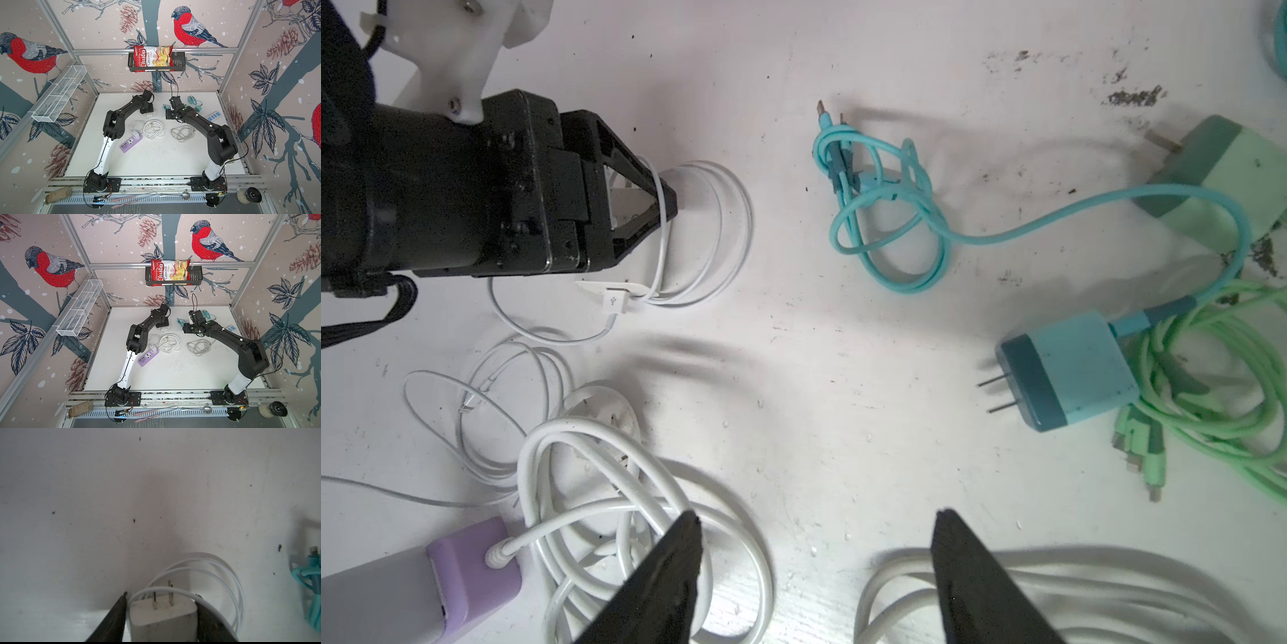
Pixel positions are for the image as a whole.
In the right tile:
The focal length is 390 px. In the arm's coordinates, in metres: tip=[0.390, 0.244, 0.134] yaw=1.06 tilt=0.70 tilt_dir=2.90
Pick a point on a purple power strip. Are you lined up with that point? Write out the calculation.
Purple power strip: pixel (391, 589)
Spot straight below the gripper: (864, 452)
Offset right in the image ≈ -0.247 m
Offset up in the image ≈ -0.064 m
Image right, in the arm's axes = (cos(yaw), sin(yaw)) = (cos(1.06), sin(1.06)) = (0.489, 0.872)
Image up, in the arm's axes = (-sin(yaw), cos(yaw)) = (-0.872, 0.489)
Move = offset right · image right + offset up · image up = -0.247 · (0.489, 0.872) + (-0.064) · (-0.872, 0.489) = (-0.065, -0.247) m
New position = tip + move = (0.390, 0.244) + (-0.065, -0.247) = (0.325, -0.003) m
Distance to move = √((-0.065)² + (-0.247)²) = 0.255 m
Lined up (within 0.02 m)? 0.255 ≥ 0.02, so no
